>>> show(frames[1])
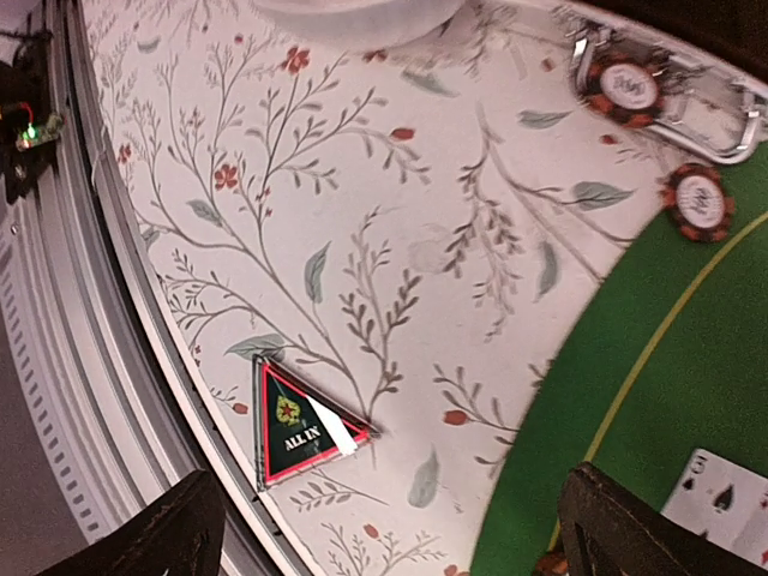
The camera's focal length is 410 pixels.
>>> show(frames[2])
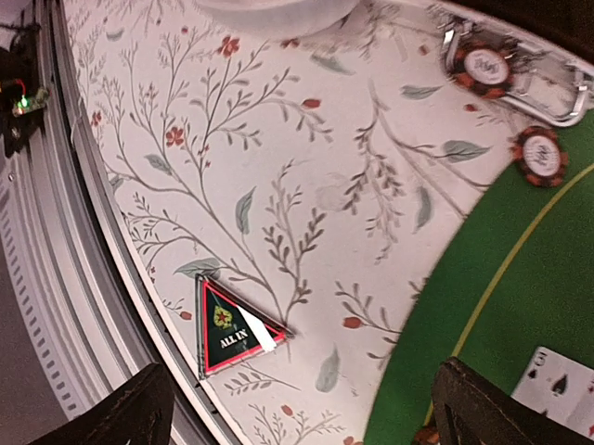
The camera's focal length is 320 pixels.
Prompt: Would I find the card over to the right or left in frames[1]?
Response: Right

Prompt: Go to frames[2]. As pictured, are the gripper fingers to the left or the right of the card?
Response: Left

